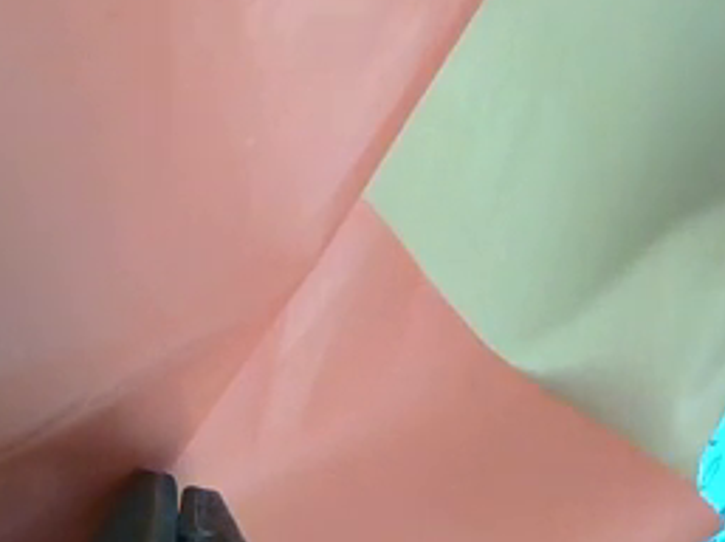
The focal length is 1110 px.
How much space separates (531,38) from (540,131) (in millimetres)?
16

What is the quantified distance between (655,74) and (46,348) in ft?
0.405

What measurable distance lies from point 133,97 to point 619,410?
5.85 inches

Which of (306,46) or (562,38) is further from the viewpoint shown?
(562,38)

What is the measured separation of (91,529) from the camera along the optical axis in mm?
141

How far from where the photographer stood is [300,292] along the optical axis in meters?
0.154

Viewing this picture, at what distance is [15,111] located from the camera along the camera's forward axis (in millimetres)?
111

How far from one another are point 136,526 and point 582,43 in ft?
0.354

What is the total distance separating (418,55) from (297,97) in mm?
22

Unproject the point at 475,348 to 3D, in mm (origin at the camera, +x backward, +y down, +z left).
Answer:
(-191, 13, -18)

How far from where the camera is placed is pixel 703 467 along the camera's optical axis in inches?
11.49

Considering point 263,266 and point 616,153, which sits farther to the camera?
point 616,153

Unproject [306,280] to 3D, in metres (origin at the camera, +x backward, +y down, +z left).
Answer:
(-0.154, 0.001, 0.008)

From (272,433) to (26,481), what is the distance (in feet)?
0.137

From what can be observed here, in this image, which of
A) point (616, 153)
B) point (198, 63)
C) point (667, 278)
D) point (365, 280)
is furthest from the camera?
point (667, 278)

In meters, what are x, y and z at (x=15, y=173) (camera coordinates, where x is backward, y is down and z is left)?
(-0.113, -0.010, 0.036)

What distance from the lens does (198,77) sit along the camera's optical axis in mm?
127

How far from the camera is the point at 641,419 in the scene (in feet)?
0.812

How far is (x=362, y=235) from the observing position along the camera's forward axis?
159 mm

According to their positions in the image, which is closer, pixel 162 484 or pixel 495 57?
pixel 162 484

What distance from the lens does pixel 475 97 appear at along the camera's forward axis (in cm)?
16.7

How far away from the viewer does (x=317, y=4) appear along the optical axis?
136 millimetres

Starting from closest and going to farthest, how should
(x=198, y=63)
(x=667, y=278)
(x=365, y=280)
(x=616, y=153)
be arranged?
(x=198, y=63), (x=365, y=280), (x=616, y=153), (x=667, y=278)
